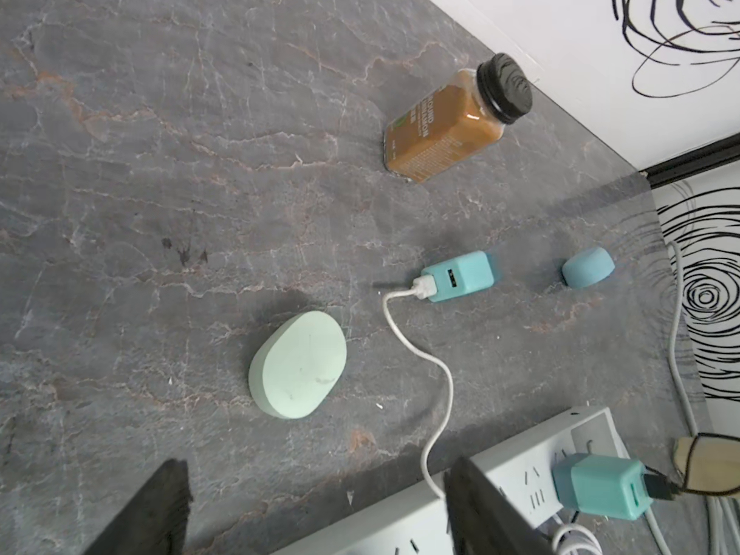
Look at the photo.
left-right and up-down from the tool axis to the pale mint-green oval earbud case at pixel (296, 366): Left 0.010 metres; down 0.064 metres
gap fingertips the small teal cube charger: 0.226 metres
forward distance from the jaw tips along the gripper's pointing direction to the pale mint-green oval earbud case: 0.100 metres
